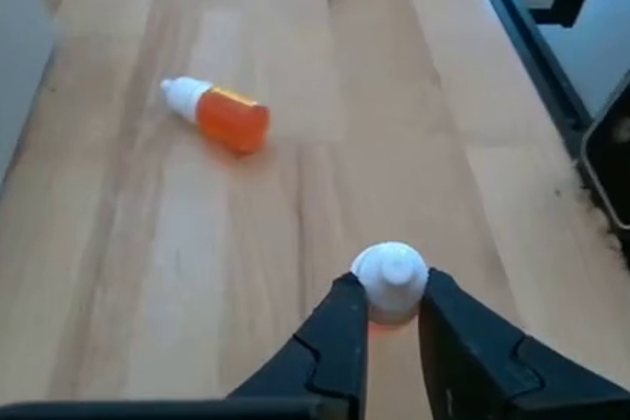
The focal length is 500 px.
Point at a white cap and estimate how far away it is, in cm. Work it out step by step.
Location: (386, 277)
Endpoints: (379, 244), (409, 320)
Size in the image = √((409 - 379)² + (320 - 244)²) = 82 px
Physical size ≈ 1.6 cm
Distance from the camera = focal length · physical size / size in the image = 500 · 1.6 / 82 = 9.8 cm
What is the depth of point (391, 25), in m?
0.258
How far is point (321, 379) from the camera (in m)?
0.062
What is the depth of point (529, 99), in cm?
22.4
